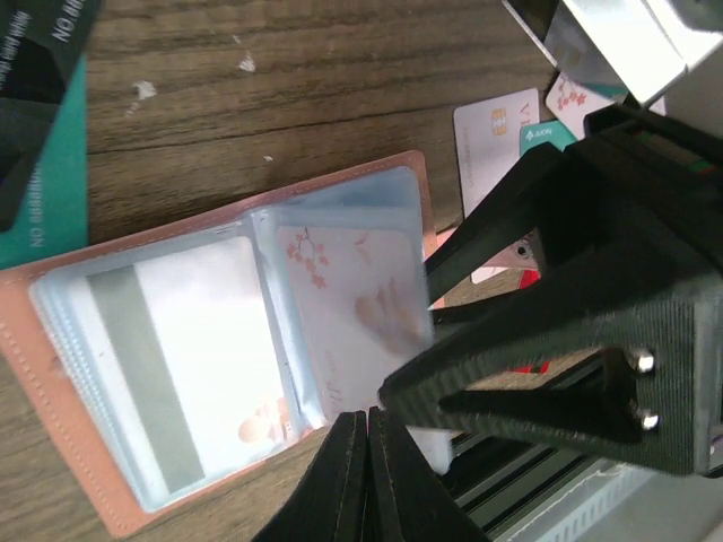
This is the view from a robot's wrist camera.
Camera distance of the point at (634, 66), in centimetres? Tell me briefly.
Along the camera's viewing axis, the point at (634, 66) is 9.0 cm out.

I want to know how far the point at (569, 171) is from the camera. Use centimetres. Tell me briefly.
From where the picture was taken, the point at (569, 171) is about 12.6 cm away.

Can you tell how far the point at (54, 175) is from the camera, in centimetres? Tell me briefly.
In this image, the depth of the point at (54, 175) is roughly 12.5 cm.

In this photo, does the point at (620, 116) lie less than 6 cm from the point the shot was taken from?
no

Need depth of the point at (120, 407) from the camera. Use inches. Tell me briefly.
From the lens, the point at (120, 407) is about 5.5 in away.

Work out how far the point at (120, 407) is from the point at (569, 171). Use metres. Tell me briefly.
The straight-line distance between the point at (120, 407) and the point at (569, 171) is 0.156 m.

